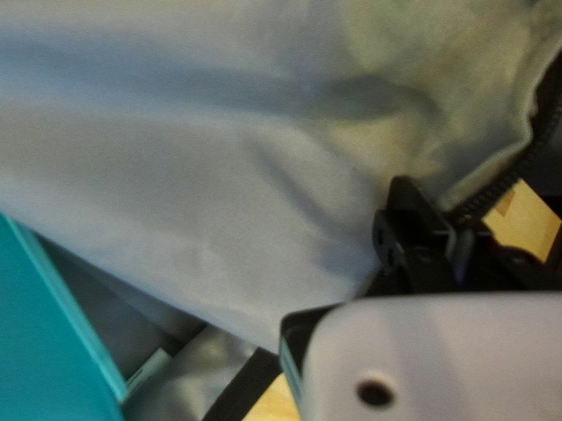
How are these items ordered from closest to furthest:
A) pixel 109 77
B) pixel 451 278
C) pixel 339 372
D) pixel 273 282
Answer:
pixel 339 372, pixel 451 278, pixel 109 77, pixel 273 282

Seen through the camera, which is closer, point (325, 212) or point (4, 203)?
point (4, 203)

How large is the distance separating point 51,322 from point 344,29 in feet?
0.561

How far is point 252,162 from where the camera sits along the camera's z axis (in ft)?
0.505

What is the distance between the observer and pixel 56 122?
0.419ft

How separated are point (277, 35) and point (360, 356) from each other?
0.385ft

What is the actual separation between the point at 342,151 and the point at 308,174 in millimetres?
16

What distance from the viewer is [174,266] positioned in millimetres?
144

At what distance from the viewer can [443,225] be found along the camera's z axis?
123mm

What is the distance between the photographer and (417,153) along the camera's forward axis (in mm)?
166

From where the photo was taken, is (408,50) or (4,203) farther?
(408,50)

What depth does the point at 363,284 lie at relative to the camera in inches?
6.60

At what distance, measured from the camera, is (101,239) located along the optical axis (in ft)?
0.442

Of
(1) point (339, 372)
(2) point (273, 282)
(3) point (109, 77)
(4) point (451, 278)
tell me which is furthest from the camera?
(2) point (273, 282)

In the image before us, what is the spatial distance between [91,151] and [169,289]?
55 millimetres

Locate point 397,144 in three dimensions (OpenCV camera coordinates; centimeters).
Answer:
(4.6, -2.6, 16.6)

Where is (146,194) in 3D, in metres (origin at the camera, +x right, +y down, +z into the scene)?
(-0.047, -0.006, 0.140)

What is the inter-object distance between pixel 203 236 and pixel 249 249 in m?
0.018

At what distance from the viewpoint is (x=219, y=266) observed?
150mm

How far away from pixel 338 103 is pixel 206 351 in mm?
170

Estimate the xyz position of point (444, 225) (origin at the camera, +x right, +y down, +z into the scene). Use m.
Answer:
(0.048, 0.004, 0.123)

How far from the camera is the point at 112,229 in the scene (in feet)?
0.444

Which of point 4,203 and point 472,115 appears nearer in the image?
point 4,203
